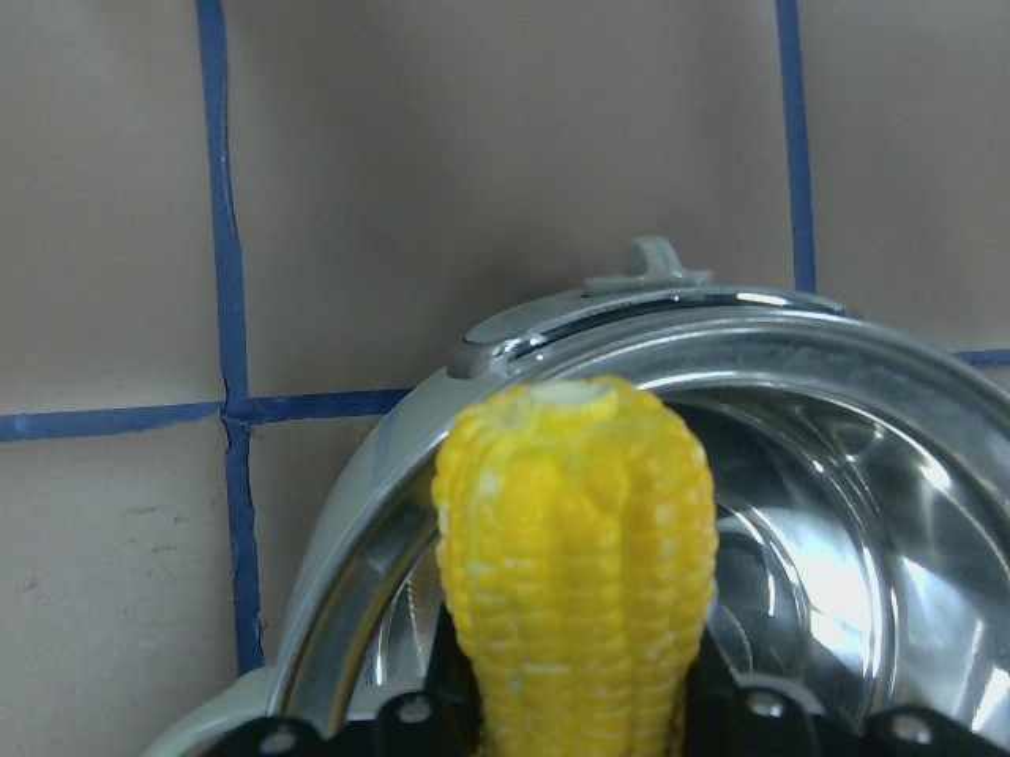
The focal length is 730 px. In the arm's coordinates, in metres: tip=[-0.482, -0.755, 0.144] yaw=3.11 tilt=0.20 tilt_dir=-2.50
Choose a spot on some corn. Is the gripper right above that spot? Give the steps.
Corn: at (573, 484)
Where the gripper would land: (566, 643)
Gap right in the picture ≈ -0.007 m
Gap up in the picture ≈ 0.041 m
Picture right, in the arm's axes = (cos(yaw), sin(yaw)) = (cos(3.11), sin(3.11)) = (-1.000, 0.032)
Picture up, in the arm's axes = (-sin(yaw), cos(yaw)) = (-0.032, -1.000)
Move = gap right × picture right + gap up × picture up = -0.007 × (-1.000, 0.032) + 0.041 × (-0.032, -1.000) = (0.006, -0.041) m
Goal = tip + move = (-0.482, -0.755) + (0.006, -0.041) = (-0.476, -0.796) m
Distance to move = √(0.006² + (-0.041)²) = 0.041 m
Lined up (within 0.02 m)? 0.041 ≥ 0.02, so no
